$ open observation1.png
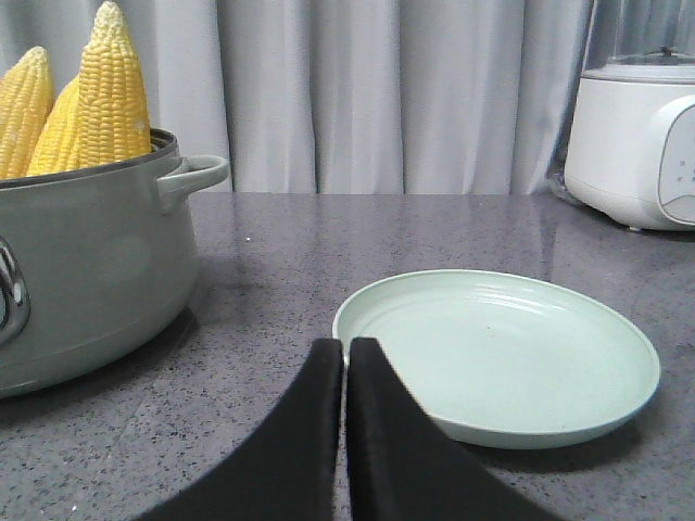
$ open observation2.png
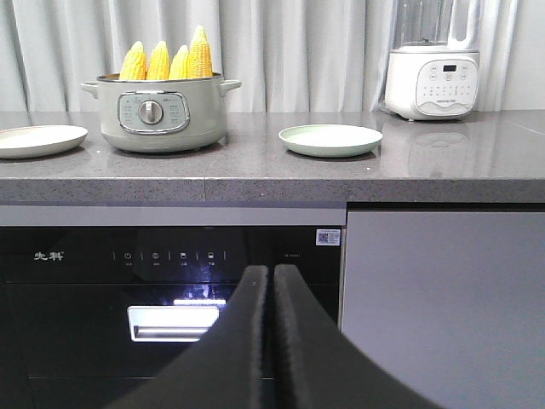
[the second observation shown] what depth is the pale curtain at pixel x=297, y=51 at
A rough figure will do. 120 cm
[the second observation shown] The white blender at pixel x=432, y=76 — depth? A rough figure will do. 101 cm
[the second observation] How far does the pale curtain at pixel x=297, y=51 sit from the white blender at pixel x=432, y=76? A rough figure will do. 38 cm
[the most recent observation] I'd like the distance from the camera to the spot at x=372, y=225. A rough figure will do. 69 cm
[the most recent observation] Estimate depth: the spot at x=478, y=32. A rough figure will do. 102 cm
